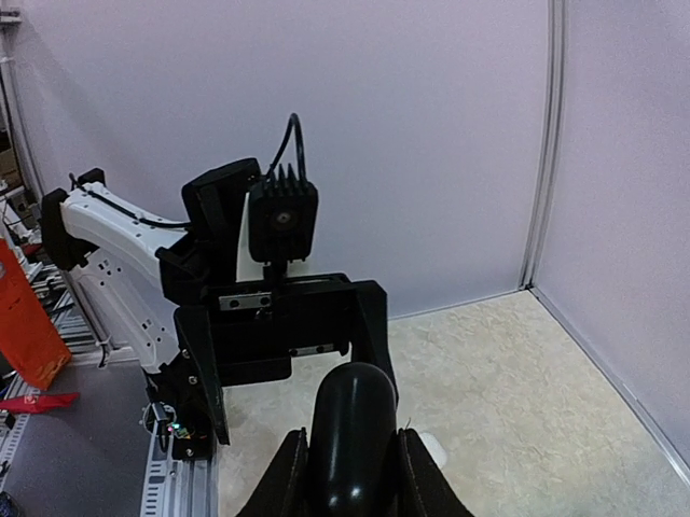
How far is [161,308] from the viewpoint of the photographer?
2.205 feet

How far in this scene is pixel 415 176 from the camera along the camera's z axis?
67.0cm

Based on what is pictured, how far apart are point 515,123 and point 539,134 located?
7.1 centimetres

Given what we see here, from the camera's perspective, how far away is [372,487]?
7.2 cm

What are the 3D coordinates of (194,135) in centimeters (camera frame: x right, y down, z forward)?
(-25.2, -20.2, 55.2)

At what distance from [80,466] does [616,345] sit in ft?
3.319

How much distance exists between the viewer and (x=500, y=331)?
70.1cm

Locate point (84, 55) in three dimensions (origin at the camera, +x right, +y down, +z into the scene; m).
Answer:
(-0.430, -0.331, 0.434)

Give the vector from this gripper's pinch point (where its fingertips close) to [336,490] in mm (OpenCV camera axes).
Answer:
(-3, -1, -23)

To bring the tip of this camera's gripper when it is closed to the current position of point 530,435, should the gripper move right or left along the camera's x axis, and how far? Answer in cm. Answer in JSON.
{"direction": "right", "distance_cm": 29.2}

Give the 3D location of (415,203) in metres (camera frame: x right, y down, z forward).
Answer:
(0.133, -0.104, 0.697)

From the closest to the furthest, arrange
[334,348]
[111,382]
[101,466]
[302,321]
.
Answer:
[302,321] < [334,348] < [101,466] < [111,382]

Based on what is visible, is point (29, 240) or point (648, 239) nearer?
point (648, 239)

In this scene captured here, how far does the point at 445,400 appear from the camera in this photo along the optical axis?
1.892 feet

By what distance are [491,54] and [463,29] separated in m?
0.074

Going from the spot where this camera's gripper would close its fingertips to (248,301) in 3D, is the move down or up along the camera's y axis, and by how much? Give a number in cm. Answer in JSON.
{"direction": "up", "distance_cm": 2.5}

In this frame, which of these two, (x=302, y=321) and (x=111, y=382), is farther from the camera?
(x=111, y=382)

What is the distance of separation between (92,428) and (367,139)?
74.3 cm

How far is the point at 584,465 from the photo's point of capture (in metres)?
0.420

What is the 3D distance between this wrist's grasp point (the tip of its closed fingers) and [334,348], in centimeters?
16.3

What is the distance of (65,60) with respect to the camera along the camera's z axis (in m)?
0.427

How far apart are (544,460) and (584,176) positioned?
0.521 meters

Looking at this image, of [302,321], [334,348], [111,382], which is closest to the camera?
[302,321]

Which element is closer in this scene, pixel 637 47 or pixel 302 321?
pixel 302 321

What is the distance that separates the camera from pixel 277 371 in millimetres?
238

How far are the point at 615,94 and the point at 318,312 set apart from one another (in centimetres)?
62.2

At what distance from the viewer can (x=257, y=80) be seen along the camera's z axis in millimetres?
529
